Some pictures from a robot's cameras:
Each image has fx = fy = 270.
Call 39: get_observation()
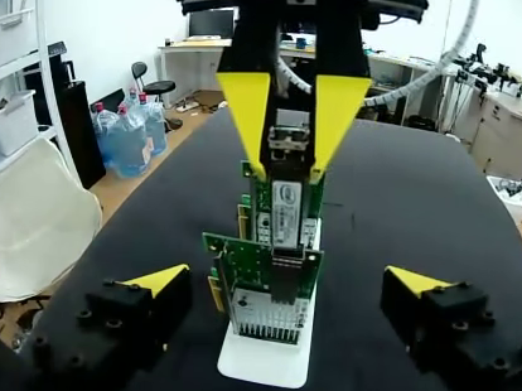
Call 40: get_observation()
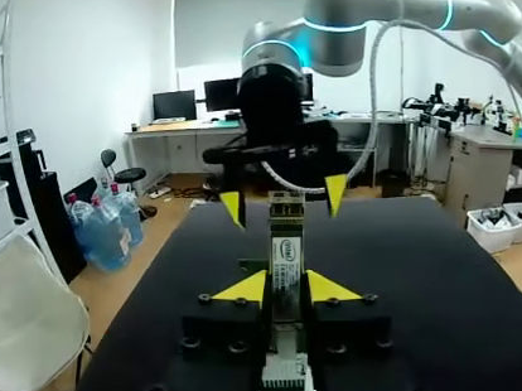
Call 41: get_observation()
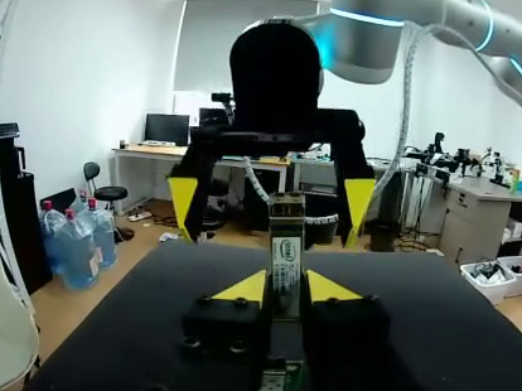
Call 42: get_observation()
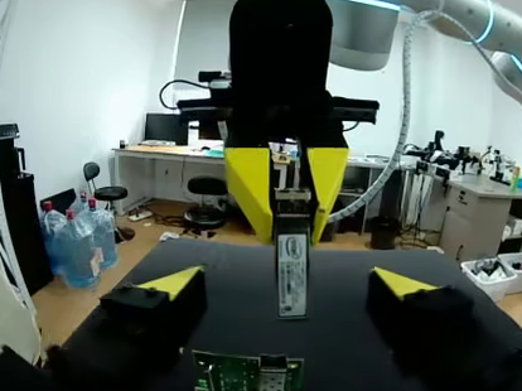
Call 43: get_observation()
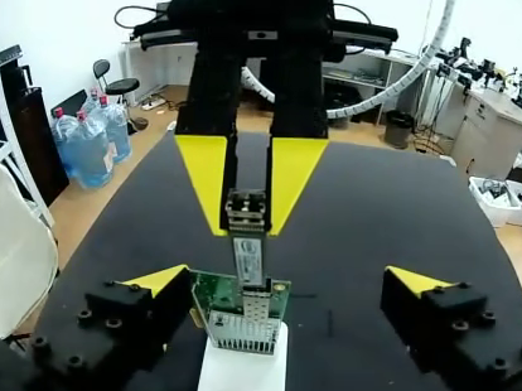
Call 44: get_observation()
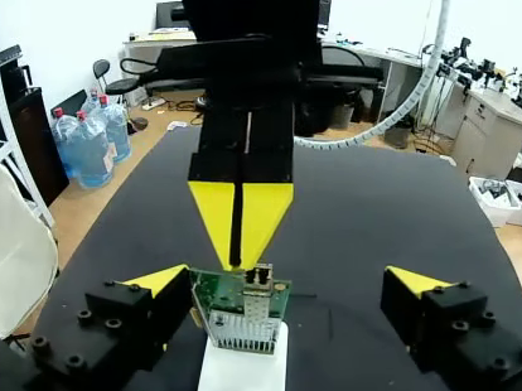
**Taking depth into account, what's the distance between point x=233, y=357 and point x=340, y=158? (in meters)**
0.42

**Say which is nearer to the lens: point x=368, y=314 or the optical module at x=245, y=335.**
optical module at x=245, y=335

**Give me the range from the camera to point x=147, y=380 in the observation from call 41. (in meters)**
0.23

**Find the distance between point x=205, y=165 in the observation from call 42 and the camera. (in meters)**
3.06

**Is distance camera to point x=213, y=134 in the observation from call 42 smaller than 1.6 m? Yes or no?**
no

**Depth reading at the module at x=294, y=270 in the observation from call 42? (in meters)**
0.10

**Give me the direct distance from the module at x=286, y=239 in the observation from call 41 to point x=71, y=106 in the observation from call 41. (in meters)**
2.47

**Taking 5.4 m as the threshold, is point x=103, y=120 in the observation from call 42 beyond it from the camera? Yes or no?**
no

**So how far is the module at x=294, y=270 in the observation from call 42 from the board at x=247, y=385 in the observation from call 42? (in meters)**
0.10

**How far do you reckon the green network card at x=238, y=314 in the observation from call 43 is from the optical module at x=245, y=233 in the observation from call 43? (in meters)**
0.09

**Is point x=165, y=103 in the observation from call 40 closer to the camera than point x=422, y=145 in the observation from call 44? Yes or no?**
no

